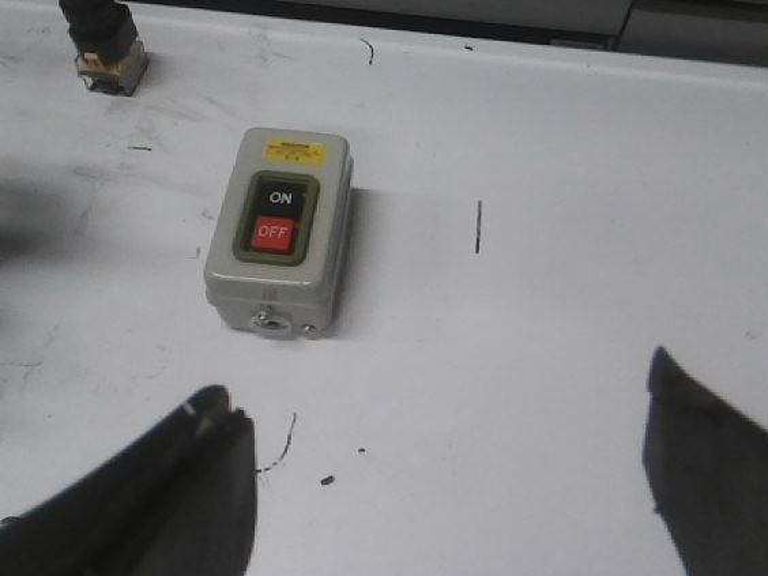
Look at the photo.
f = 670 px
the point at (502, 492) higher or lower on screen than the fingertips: Lower
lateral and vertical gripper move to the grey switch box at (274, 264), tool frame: Left 8 centimeters, then down 5 centimeters
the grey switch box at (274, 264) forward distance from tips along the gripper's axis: 19 centimeters
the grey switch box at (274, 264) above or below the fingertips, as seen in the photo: Above
